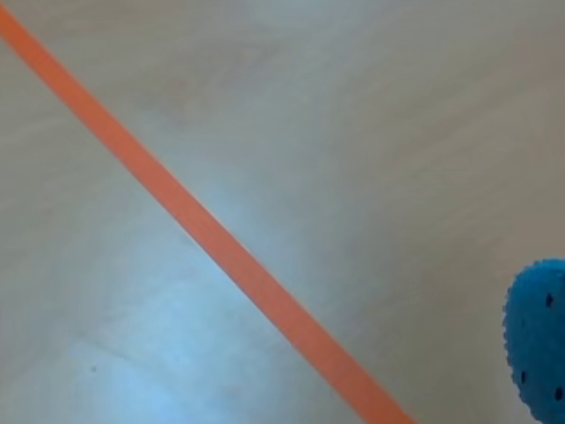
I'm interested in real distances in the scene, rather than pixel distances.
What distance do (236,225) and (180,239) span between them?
0.113ft

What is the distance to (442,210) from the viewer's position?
17.10 inches

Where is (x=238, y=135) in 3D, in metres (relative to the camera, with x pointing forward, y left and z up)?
(0.456, 0.030, 0.050)

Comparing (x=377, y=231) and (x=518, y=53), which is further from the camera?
(x=518, y=53)

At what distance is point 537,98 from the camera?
0.530m

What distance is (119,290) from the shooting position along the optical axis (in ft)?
1.173

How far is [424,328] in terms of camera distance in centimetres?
37.0

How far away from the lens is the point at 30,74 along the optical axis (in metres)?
0.471

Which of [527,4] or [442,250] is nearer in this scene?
[442,250]

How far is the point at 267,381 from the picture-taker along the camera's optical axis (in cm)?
33.4

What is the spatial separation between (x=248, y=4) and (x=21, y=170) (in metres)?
0.250

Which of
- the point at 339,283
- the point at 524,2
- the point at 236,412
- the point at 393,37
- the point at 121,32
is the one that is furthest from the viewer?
the point at 524,2

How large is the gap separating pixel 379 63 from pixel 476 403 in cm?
27.9

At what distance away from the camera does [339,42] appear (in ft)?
1.791

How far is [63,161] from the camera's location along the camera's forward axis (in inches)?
16.42

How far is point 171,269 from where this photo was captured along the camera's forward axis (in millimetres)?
372

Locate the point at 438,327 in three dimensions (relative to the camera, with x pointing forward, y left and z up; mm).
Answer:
(373, -81, -61)

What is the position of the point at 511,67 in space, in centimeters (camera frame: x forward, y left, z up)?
(55.3, -17.0, 10.8)

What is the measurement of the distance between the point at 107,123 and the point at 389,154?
0.610ft

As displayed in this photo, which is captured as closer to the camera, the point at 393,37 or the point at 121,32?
the point at 121,32

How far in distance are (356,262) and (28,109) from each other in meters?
0.238

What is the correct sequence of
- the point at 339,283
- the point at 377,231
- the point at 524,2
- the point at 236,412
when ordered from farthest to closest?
the point at 524,2, the point at 377,231, the point at 339,283, the point at 236,412

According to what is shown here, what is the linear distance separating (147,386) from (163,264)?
7.6cm
